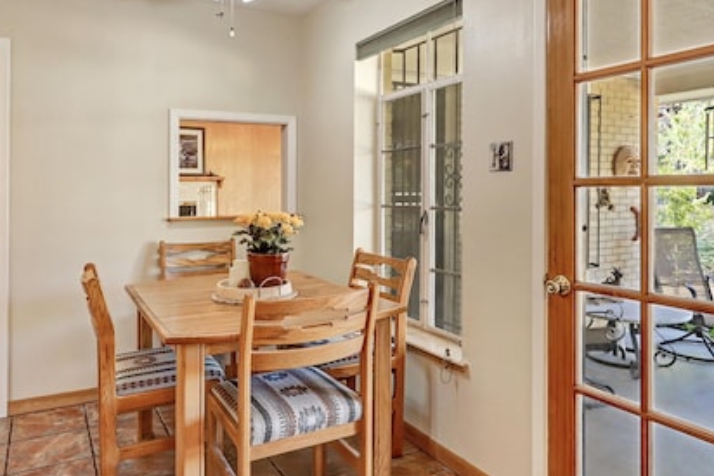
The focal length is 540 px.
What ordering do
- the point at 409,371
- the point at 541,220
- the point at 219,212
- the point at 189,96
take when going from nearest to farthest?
1. the point at 541,220
2. the point at 409,371
3. the point at 189,96
4. the point at 219,212

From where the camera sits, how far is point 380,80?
3.24 m

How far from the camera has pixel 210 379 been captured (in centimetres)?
229

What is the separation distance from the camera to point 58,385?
10.6ft

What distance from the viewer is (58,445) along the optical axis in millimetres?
2746

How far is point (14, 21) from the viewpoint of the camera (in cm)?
292

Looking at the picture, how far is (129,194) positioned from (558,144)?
8.49 feet

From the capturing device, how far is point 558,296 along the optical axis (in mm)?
2030

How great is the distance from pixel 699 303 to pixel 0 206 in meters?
3.33

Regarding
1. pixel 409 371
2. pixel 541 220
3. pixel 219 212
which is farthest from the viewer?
pixel 219 212

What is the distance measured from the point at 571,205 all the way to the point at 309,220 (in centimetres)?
218

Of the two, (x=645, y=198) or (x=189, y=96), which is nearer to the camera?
(x=645, y=198)

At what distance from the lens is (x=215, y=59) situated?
353 cm

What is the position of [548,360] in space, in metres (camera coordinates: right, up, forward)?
(0.71, -0.45, 2.07)

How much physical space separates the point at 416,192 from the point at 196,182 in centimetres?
348

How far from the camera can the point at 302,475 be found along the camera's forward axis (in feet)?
8.29

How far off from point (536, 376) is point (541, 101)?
105 cm

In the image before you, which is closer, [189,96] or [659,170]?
[659,170]

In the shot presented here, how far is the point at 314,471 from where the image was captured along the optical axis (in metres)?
2.43

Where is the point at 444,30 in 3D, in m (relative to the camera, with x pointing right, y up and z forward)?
(0.45, 1.07, 2.69)

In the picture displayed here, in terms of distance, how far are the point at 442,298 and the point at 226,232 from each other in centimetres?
161

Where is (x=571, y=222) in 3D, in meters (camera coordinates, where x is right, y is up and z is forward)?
(0.77, 0.06, 1.96)

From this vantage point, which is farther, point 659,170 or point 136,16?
point 136,16
